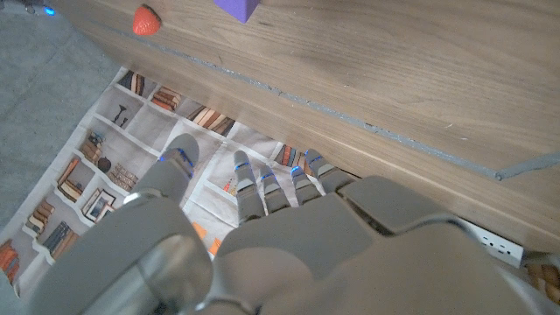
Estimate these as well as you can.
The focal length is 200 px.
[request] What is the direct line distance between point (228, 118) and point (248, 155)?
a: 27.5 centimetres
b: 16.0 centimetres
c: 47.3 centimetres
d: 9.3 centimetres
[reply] b
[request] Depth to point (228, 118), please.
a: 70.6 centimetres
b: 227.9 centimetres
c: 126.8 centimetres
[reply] a
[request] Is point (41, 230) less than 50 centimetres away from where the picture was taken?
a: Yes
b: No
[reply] b
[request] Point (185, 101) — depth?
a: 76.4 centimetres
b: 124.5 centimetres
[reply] a
